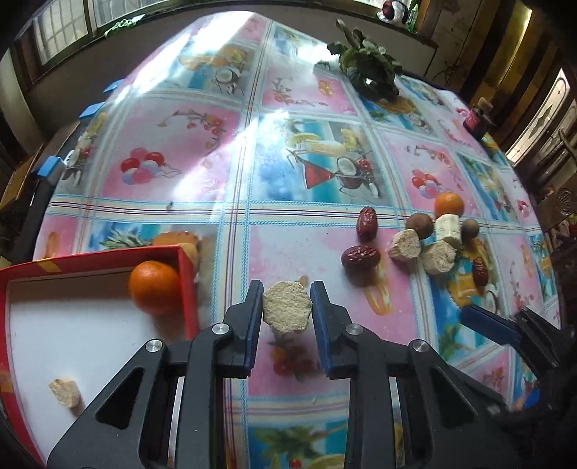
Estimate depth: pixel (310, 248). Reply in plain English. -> I'd estimate 16.4 centimetres.
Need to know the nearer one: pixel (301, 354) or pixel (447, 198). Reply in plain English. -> That would be pixel (301, 354).
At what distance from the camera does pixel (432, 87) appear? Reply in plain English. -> It's about 40.8 centimetres away.
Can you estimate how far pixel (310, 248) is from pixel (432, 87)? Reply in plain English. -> It's about 62.1 centimetres.
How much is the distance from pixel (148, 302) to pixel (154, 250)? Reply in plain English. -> Straight line: 3.3 centimetres.
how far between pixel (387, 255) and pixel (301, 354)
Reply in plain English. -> I get 10.1 centimetres.
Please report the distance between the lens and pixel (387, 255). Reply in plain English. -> 16.7 centimetres or so.
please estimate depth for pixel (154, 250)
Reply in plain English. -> That's 11.9 centimetres.
